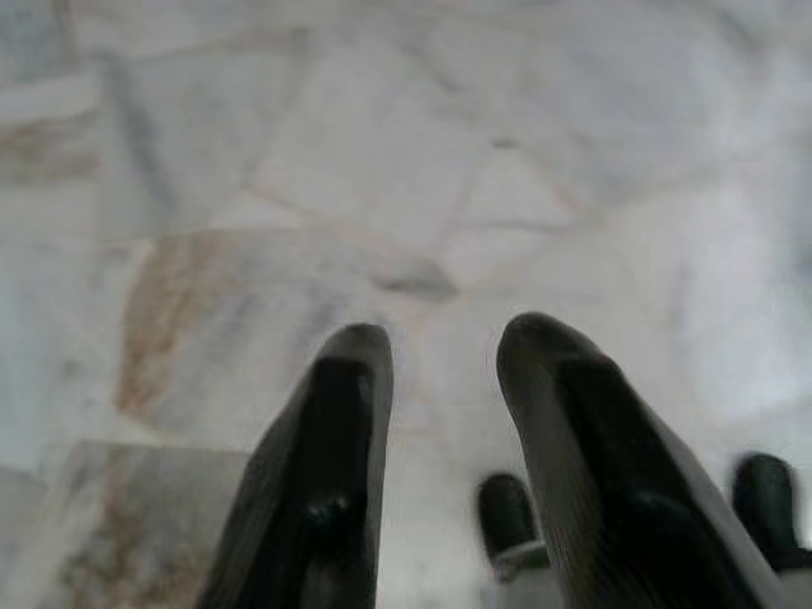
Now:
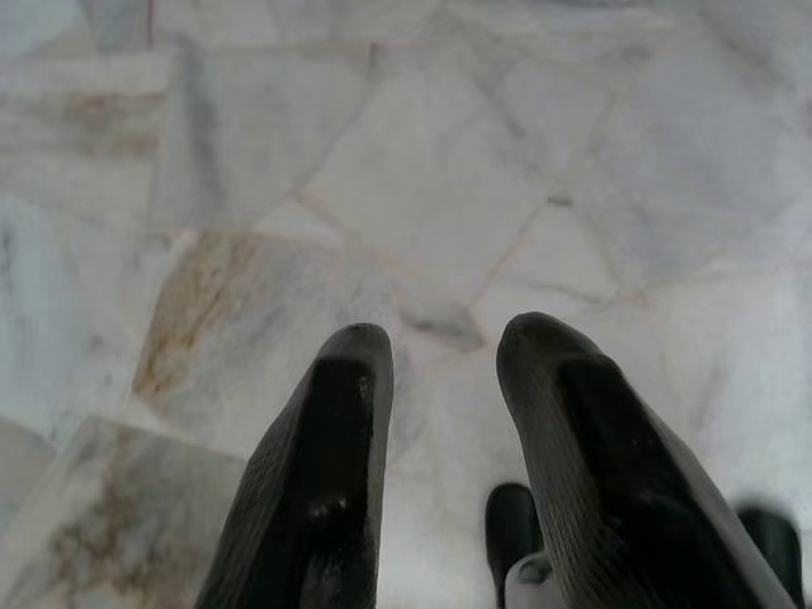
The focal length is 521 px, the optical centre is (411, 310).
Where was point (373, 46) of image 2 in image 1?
[298, 29]
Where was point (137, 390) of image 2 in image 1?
[121, 406]
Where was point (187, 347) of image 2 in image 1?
[165, 352]
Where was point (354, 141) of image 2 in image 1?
[294, 123]
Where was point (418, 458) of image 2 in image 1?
[413, 413]
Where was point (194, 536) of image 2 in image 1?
[206, 536]
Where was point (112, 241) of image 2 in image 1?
[68, 265]
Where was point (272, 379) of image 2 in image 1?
[255, 367]
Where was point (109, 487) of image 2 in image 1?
[110, 508]
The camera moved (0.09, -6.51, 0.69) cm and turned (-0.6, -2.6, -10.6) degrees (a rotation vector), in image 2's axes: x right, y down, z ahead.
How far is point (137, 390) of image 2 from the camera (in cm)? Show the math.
Match in image 1: (121, 406)
Lens distortion: small
With the camera's turn undone = (121, 406) rotated by (0.6, 2.6, 10.6) degrees = (140, 347)
Disparity in y = 347 - 390 = -43 px
Pixels from centre = 347 - 310 = 37 px
Depth = (focal length * move down - pixels from centre * move ahead) / disparity = (521 * (-6.51) - 37 * 0.69) / (-43) = (-3391.71 - 25.53) / (-43) = -3417.24 / (-43) = 79.5 cm
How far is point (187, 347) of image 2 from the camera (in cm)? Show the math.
Match in image 1: (165, 352)
Lens distortion: small
With the camera's turn undone = (165, 352) rotated by (0.6, 2.6, 10.6) degrees = (190, 303)
Disparity in y = 303 - 347 = -44 px
Pixels from centre = 303 - 310 = -7 px
Depth = (focal length * move down - pixels from centre * move ahead) / disparity = (521 * (-6.51) - (-7) * 0.69) / (-44) = (-3391.71 - (-4.83)) / (-44) = -3386.88 / (-44) = 77.0 cm
